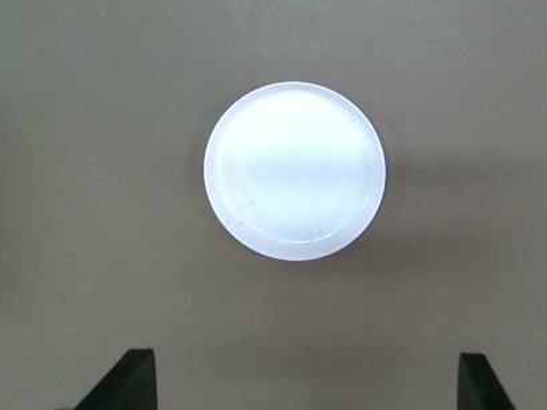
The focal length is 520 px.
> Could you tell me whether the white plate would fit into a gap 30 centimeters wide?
Yes
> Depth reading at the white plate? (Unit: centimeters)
About 53.7 centimeters
